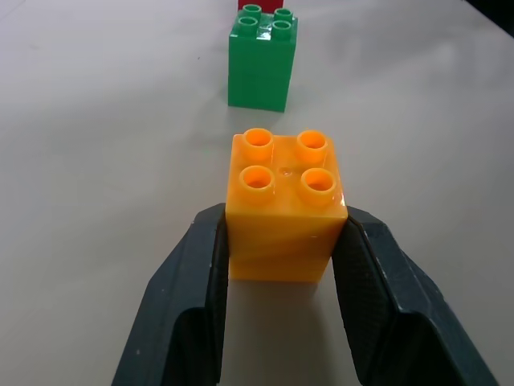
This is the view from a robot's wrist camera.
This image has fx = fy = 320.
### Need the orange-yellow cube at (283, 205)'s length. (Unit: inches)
Best guess, 1.8 in.

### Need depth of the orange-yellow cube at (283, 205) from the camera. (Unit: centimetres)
It's about 8.5 cm away.

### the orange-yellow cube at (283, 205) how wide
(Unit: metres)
The orange-yellow cube at (283, 205): about 0.032 m.

